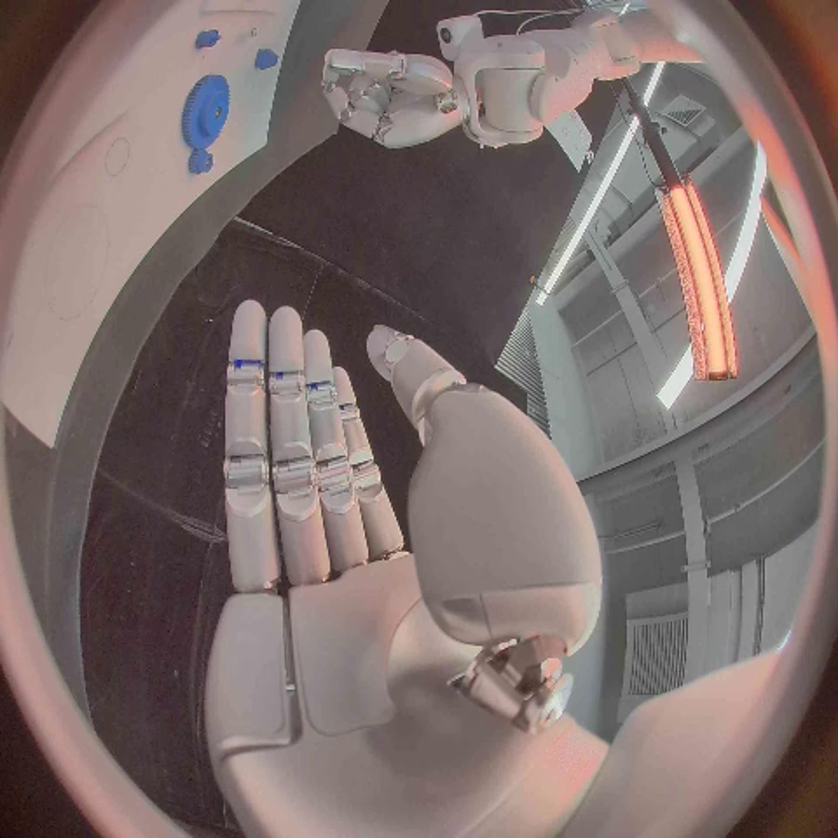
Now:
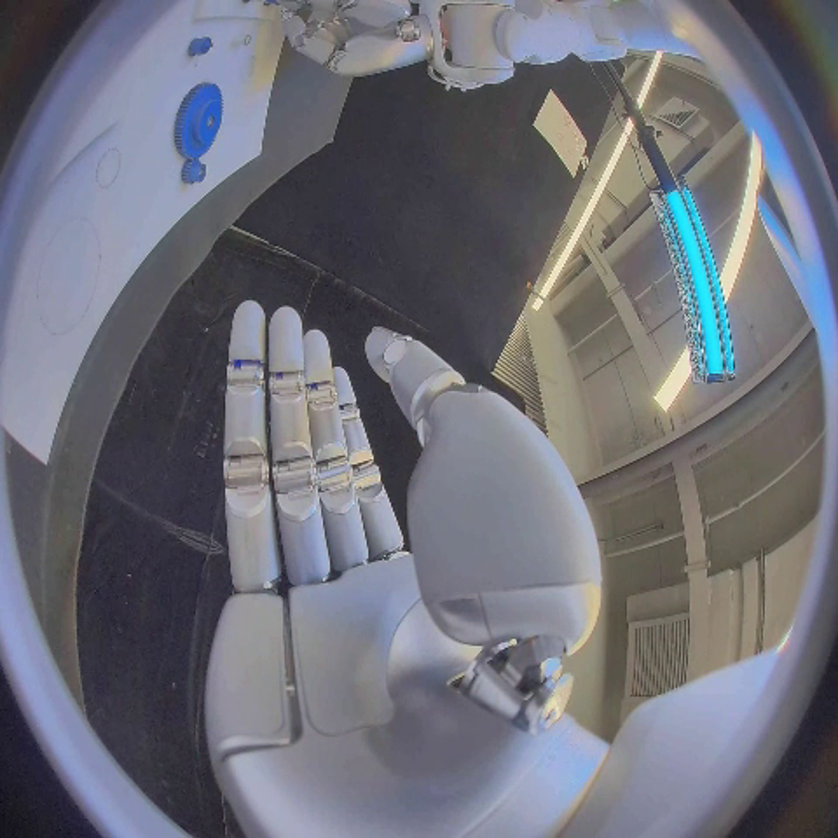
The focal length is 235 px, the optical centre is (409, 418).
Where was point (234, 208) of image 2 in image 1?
[239, 199]
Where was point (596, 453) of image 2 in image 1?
[598, 449]
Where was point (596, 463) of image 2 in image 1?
[597, 459]
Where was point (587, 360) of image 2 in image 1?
[590, 356]
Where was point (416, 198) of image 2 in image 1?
[420, 190]
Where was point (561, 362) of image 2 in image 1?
[564, 357]
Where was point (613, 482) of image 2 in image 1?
[615, 479]
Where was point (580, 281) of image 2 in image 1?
[584, 277]
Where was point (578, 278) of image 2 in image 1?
[583, 273]
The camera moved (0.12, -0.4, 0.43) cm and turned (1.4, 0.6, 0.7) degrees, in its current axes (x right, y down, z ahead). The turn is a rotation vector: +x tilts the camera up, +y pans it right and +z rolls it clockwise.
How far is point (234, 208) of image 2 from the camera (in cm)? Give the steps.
Match in image 1: (239, 199)
Lens distortion: too large to triangulate
Depth: about 23.1 cm
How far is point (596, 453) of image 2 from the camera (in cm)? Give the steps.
Match in image 1: (598, 449)
Lens distortion: too large to triangulate
Depth: about 206.7 cm
